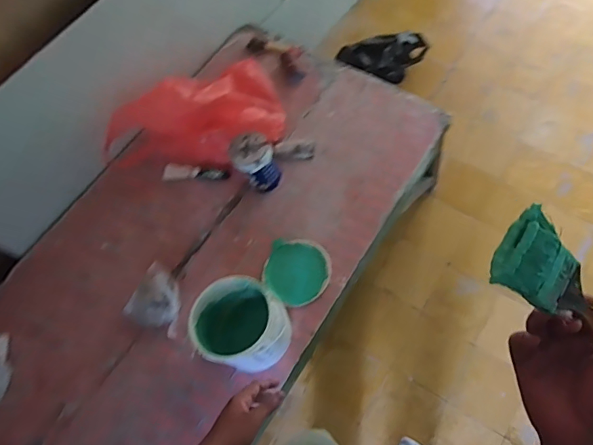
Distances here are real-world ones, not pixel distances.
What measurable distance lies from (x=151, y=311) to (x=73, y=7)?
2.470 feet

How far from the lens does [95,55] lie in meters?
1.297

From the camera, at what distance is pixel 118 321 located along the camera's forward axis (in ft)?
4.193

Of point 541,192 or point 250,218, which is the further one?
point 541,192

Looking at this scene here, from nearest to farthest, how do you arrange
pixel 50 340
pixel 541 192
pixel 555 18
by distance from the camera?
pixel 50 340
pixel 541 192
pixel 555 18

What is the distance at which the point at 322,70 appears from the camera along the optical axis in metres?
1.511

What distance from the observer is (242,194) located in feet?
4.506

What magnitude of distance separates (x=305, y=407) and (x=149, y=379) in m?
0.496

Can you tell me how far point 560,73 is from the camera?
69.21 inches

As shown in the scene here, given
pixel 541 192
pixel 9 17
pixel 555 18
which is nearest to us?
pixel 9 17

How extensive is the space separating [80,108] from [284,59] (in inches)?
24.08

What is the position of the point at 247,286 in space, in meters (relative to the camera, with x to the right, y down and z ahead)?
(-0.104, 0.149, 1.103)

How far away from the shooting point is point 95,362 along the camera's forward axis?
1242 mm

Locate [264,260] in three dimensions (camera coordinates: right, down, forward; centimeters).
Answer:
(-7.7, 10.2, 128.1)

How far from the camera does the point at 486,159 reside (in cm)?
168.3

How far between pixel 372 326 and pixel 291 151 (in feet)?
2.132

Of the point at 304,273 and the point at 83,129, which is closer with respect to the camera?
the point at 304,273

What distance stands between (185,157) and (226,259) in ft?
1.123

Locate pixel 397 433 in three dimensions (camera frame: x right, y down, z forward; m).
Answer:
(0.316, 0.649, 1.374)

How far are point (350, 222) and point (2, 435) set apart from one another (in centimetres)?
93.6

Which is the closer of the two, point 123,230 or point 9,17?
point 9,17

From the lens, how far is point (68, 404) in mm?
1202

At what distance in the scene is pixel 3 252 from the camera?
4.433 feet
